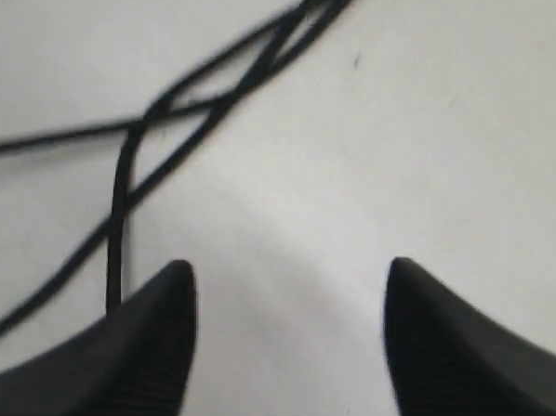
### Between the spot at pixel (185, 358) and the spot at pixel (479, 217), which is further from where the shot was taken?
the spot at pixel (479, 217)

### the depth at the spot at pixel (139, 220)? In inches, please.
9.9 inches

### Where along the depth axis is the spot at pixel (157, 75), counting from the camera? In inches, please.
10.1 inches

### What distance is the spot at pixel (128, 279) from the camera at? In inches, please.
9.8 inches

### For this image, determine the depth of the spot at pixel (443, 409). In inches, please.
3.0 inches

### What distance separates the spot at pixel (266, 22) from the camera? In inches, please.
10.2 inches

